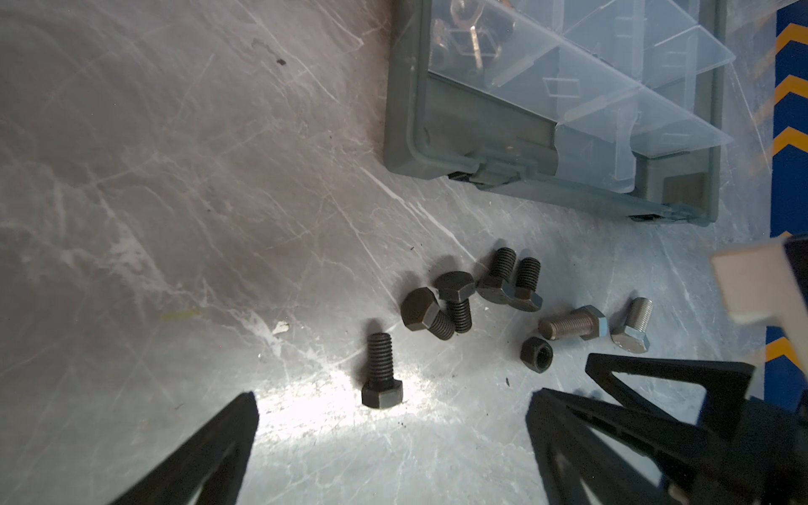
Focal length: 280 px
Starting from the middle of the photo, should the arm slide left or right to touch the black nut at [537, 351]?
Right.
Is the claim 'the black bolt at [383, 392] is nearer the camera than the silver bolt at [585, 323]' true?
Yes.
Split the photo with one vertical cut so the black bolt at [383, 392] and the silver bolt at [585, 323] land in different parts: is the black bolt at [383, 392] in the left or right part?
Left.
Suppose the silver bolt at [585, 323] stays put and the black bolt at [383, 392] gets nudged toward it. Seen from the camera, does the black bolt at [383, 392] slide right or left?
Right.
